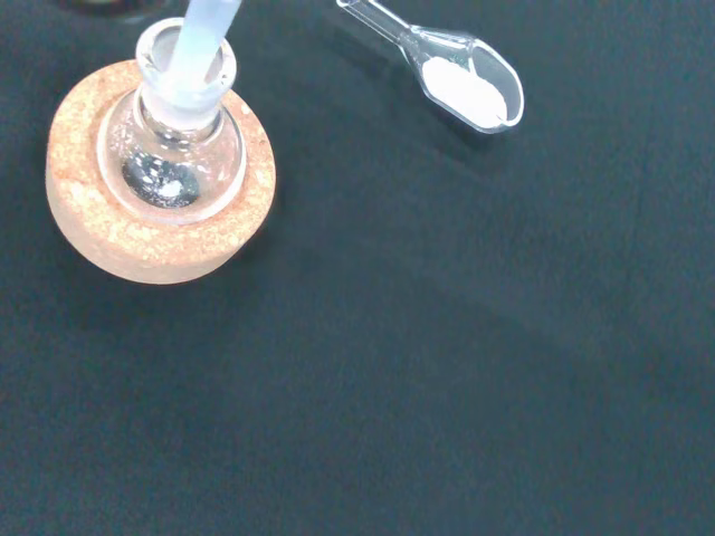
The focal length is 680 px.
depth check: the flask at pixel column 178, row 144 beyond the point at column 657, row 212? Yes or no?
no
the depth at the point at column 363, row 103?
32.4 centimetres
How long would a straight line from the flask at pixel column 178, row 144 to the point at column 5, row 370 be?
9.6 centimetres
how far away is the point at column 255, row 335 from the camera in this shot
27.2 centimetres
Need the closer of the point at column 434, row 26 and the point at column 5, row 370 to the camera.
the point at column 5, row 370
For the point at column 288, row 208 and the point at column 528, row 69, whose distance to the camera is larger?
the point at column 528, row 69
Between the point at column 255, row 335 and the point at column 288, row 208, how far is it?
5.8 centimetres
